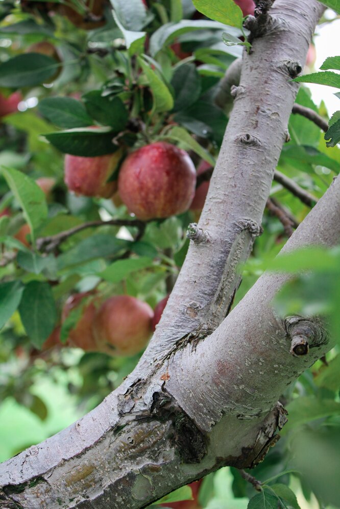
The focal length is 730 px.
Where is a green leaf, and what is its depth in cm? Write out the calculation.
Pixel: (180, 29)
Opposite edges: (150, 39), (240, 30)
Size in pixels = sqrt((240 - 150)**2 + (39 - 30)**2) = 90 px
Actual size ~ 9.1 cm
Depth = focal length * actual size / size in pixels = 730 * 9.1 / 90 = 73.8 cm
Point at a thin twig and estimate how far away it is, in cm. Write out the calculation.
Pixel: (64, 235)
Opposite edges: (36, 242), (143, 221)
Size in pixels = sqrt((143 - 36)**2 + (242 - 221)**2) = 109 px
Actual size ~ 12.0 cm
Depth = focal length * actual size / size in pixels = 730 * 12.0 / 109 = 80.4 cm
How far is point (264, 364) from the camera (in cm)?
49.3
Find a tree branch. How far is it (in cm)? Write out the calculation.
Pixel: (295, 189)
Opposite edges: (274, 173), (314, 204)
Size in pixels = sqrt((314 - 274)**2 + (204 - 173)**2) = 51 px
Actual size ~ 5.2 cm
Depth = focal length * actual size / size in pixels = 730 * 5.2 / 51 = 74.4 cm
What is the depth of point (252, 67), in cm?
61.2
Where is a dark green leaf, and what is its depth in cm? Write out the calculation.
Pixel: (84, 141)
Opposite edges: (45, 137), (117, 145)
Size in pixels = sqrt((117 - 45)**2 + (145 - 137)**2) = 72 px
Actual size ~ 7.4 cm
Depth = focal length * actual size / size in pixels = 730 * 7.4 / 72 = 75.0 cm
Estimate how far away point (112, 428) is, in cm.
52.9
